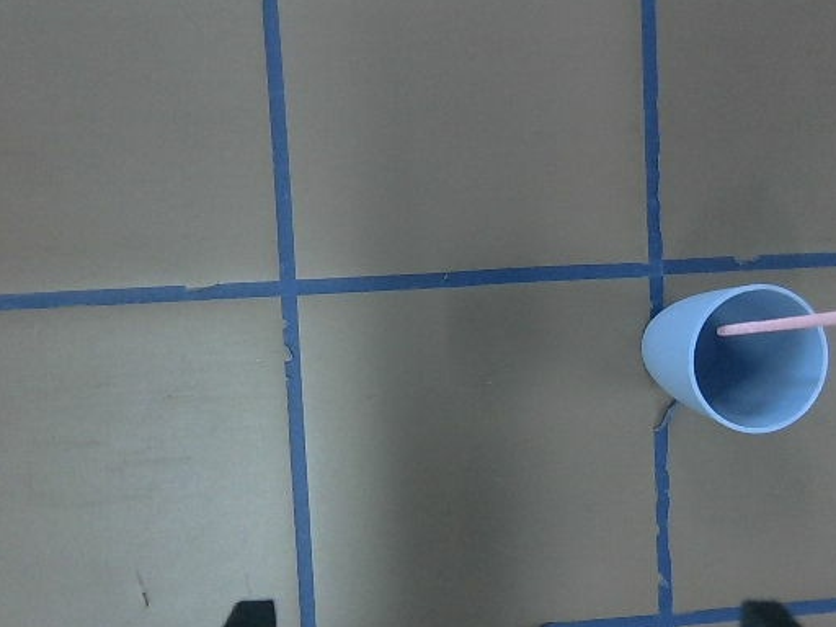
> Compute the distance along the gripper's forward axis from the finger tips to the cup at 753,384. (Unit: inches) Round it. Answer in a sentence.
Moving straight along its axis, the tool tip reaches the level of the cup at 753,384 after 12 inches.
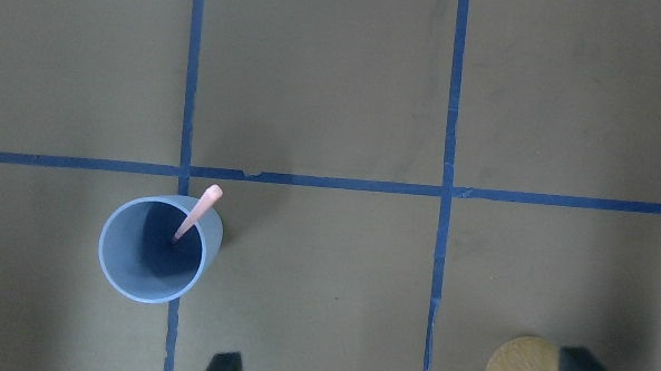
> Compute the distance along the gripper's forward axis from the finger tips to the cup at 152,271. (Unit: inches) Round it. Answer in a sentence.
Moving straight along its axis, the tool tip reaches the level of the cup at 152,271 after 10 inches.
